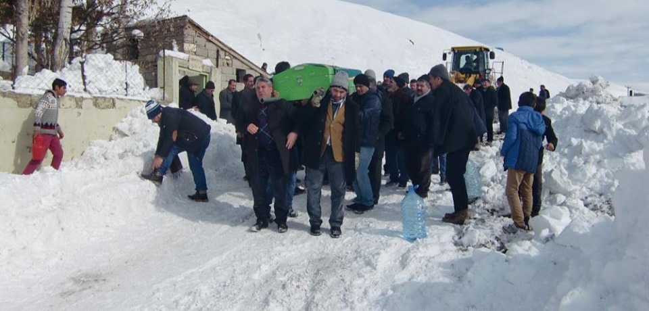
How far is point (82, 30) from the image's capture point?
11422mm

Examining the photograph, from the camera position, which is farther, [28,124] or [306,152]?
[28,124]

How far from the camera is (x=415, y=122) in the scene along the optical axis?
593 centimetres

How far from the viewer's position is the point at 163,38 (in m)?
18.1

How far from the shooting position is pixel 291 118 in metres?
5.46

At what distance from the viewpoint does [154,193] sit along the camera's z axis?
6609 mm

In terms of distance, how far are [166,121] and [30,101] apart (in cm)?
243

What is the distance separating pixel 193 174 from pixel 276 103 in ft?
6.78

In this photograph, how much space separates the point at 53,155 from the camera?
7.09 metres

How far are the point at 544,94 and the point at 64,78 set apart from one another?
1262 centimetres

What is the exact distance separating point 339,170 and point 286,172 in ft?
2.15

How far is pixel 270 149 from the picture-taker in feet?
17.9

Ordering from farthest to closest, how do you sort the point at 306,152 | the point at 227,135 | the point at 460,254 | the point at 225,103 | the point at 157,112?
1. the point at 225,103
2. the point at 227,135
3. the point at 157,112
4. the point at 306,152
5. the point at 460,254

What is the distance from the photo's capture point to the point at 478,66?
811 inches

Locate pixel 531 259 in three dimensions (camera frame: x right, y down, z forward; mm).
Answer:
(1680, 847, 3740)

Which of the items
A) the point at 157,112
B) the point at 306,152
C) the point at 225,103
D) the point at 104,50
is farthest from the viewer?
the point at 104,50

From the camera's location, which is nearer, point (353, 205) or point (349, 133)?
point (349, 133)

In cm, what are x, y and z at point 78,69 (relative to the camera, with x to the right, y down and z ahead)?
(-426, -148, 799)

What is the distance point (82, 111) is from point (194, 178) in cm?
258

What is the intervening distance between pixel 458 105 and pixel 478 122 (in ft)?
1.82

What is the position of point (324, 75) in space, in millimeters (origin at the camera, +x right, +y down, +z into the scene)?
(-4, -1059, 6098)

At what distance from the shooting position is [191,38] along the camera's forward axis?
60.5ft

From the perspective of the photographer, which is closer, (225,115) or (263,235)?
(263,235)
